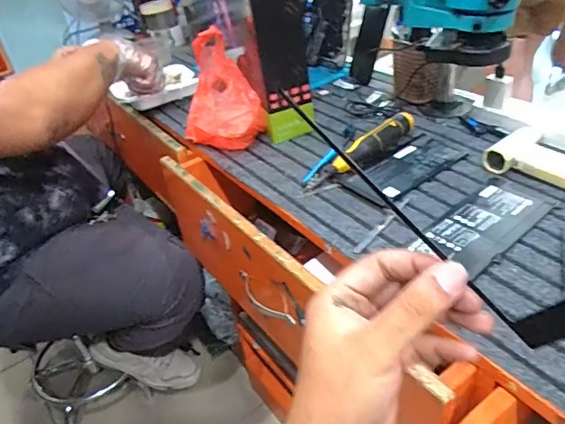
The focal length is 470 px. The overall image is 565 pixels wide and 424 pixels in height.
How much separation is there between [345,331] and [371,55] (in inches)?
32.82

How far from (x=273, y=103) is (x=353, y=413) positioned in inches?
23.96

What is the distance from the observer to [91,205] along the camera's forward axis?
1.034 m

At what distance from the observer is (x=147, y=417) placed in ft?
4.154

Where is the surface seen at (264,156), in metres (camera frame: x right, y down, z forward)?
(-0.029, -0.091, 0.783)

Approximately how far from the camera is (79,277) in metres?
0.955

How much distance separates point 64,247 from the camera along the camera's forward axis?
36.87 inches

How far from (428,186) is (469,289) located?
1.401 ft

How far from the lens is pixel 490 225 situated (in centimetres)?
57.8

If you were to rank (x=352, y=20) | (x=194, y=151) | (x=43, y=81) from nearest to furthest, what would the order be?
(x=43, y=81) → (x=194, y=151) → (x=352, y=20)

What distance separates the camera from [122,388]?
4.347 feet

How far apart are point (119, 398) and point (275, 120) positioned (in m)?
0.951

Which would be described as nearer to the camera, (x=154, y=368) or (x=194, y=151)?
(x=194, y=151)

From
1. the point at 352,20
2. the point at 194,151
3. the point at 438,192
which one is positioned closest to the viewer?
the point at 438,192

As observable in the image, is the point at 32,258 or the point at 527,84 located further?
the point at 527,84

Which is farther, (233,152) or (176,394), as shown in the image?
(176,394)

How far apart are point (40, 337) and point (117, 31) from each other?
0.969 m

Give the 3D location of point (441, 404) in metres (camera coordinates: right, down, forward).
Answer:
(0.138, 0.167, 0.412)

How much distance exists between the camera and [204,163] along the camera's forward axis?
0.881 meters

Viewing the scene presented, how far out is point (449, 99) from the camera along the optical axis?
0.836 m

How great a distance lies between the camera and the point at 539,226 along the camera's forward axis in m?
0.571

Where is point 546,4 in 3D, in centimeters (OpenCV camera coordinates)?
(84.8, -66.7, 152.0)

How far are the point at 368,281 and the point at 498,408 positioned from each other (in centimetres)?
24.1
